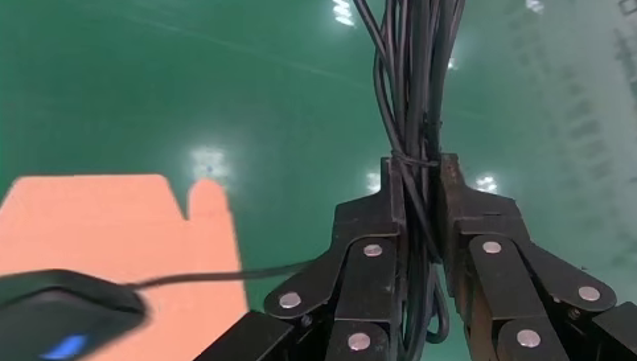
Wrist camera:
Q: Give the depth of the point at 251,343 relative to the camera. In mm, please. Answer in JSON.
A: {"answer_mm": 92}
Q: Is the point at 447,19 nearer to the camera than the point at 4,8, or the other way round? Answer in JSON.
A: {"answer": "point at 447,19"}
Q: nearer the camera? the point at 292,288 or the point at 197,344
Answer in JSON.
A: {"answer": "point at 292,288"}
